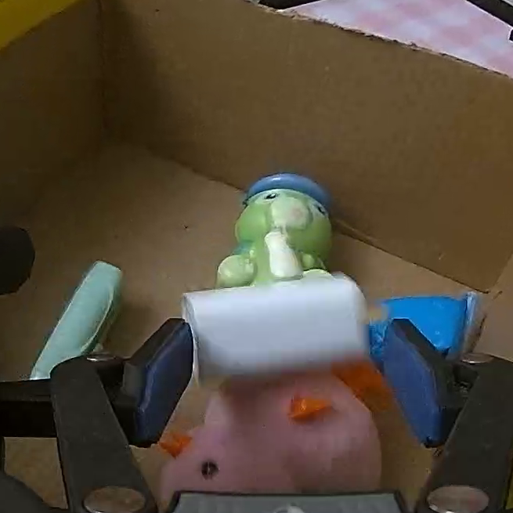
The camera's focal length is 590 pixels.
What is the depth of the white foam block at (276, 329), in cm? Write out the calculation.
Actual size ≈ 2.2 cm
Edge pixels: (271, 284), (282, 372)
Size in the image = √((282 - 271)² + (372 - 284)²) = 89 px
Depth = focal length · actual size / size in the image = 590 · 2.2 / 89 = 14.6 cm
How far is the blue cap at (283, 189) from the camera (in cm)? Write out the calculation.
Actual size ≈ 3.6 cm
Edge pixels: (251, 185), (328, 195)
Size in the image = √((328 - 251)² + (195 - 185)²) = 78 px
Depth = focal length · actual size / size in the image = 590 · 3.6 / 78 = 27.2 cm
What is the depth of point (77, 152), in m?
0.307
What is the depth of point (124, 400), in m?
0.094
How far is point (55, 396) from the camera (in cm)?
8.1
